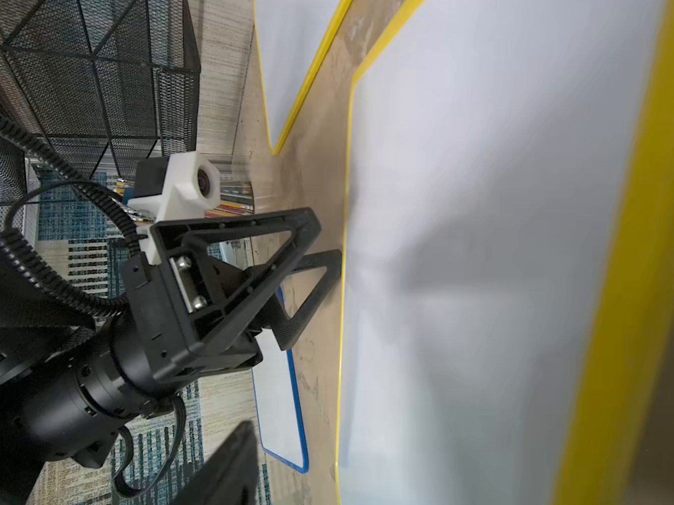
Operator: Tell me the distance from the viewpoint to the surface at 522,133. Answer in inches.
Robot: I'd estimate 4.5 inches.
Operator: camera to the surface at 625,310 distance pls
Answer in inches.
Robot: Around 3.5 inches.
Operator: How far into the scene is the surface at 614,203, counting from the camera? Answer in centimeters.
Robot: It's roughly 9.0 centimeters from the lens.
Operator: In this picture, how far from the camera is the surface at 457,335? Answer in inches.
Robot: Somewhere near 6.0 inches.
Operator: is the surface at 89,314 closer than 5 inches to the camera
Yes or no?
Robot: no
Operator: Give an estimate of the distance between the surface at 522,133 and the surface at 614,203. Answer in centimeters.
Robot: ~3.8 centimeters
